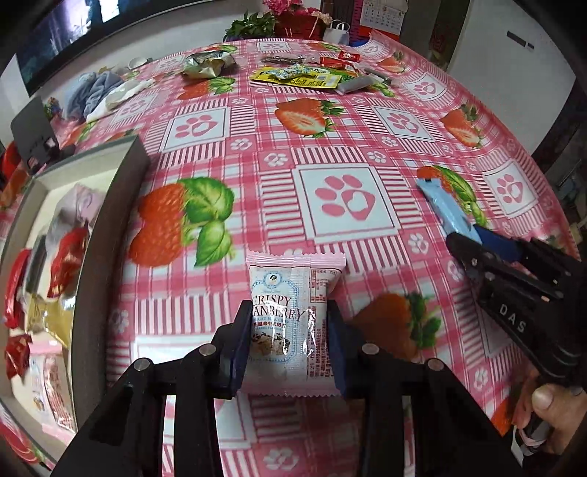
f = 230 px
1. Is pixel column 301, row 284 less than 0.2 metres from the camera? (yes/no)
Yes.
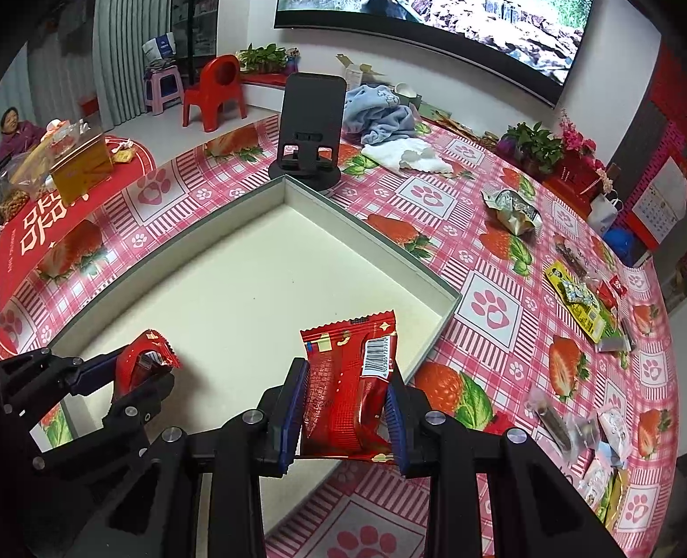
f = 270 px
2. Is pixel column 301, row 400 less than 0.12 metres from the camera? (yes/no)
Yes.
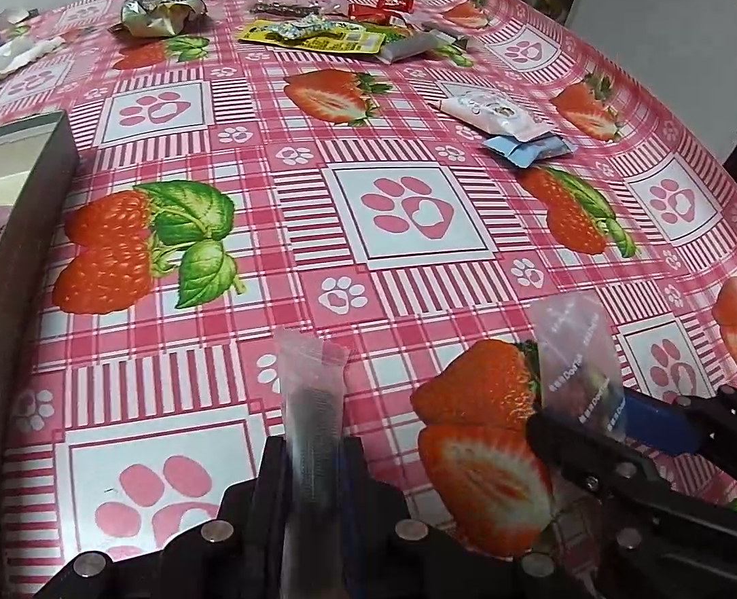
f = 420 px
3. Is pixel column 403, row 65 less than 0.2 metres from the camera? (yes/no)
No.
